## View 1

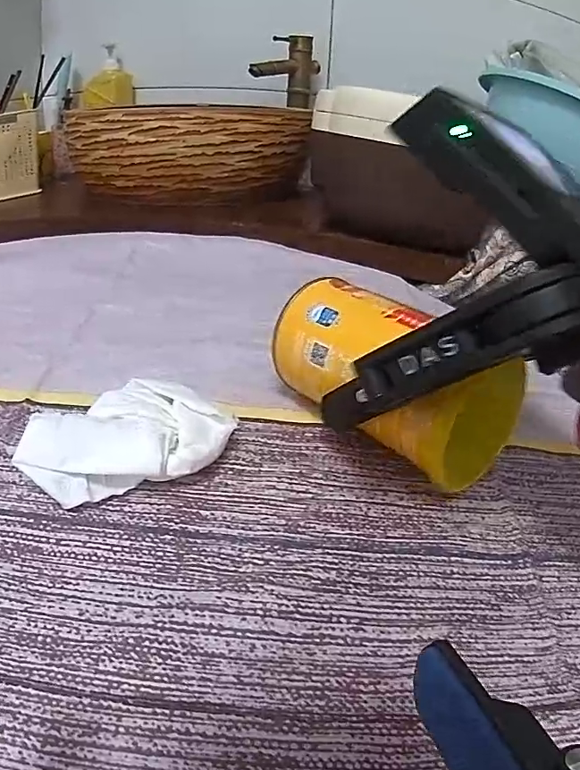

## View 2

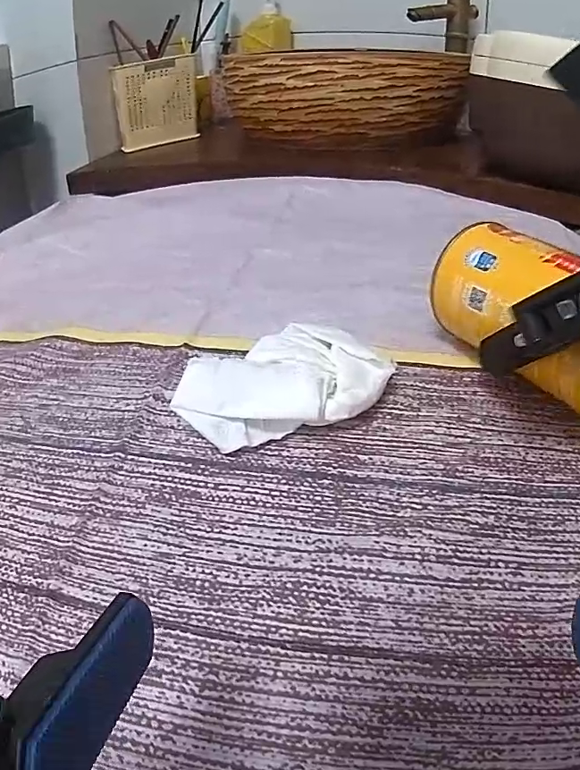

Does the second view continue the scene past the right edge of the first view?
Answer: no
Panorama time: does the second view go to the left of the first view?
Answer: yes
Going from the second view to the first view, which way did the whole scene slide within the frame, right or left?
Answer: left
